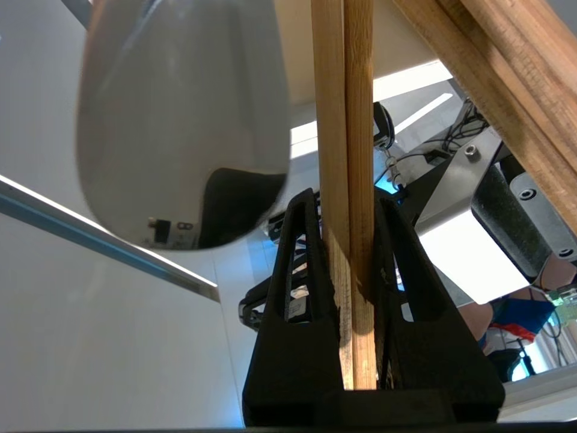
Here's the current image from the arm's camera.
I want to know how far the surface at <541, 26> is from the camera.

8.1 cm

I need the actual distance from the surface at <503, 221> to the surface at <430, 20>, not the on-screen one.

24.1 cm

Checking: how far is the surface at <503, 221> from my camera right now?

29.3 cm

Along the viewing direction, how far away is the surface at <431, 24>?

9.9 cm

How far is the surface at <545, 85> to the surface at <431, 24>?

3.3 cm

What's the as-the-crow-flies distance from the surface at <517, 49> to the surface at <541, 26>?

0.6 cm

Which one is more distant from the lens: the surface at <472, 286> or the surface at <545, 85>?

the surface at <472, 286>

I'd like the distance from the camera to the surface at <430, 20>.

9.9 cm

